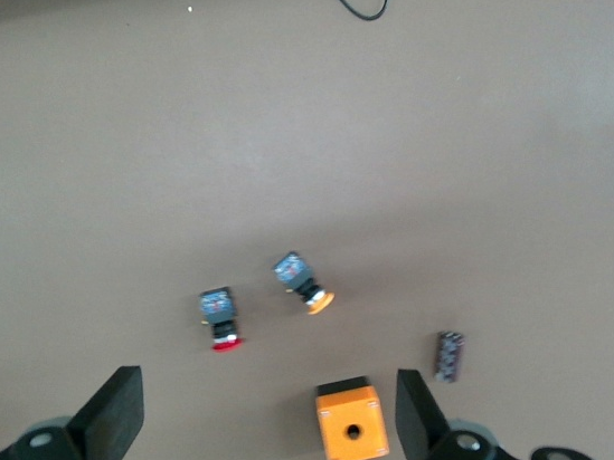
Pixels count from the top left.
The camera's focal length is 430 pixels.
Give me the depth of pixel (559,174).
a. 2350 millimetres
b. 1162 millimetres
c. 575 millimetres
Answer: c. 575 millimetres
How far away from the viewer does pixel (374,79) sit?
a. 793 millimetres
b. 551 millimetres
c. 382 millimetres
Answer: b. 551 millimetres
In this picture, how far from the camera is pixel (601,210)?
a. 583 millimetres
b. 415 millimetres
Answer: a. 583 millimetres
At what distance from the camera does pixel (435,251) appear?
a. 1091 millimetres
b. 580 millimetres
c. 2053 millimetres
d. 3862 millimetres
Answer: b. 580 millimetres
How far from the camera would you say pixel (428,3) is?
a. 842 millimetres
b. 542 millimetres
c. 350 millimetres
d. 1306 millimetres
Answer: b. 542 millimetres
distance from camera to pixel (124,128)?
a. 96 millimetres
b. 171 millimetres
c. 545 millimetres
d. 305 millimetres
Answer: c. 545 millimetres
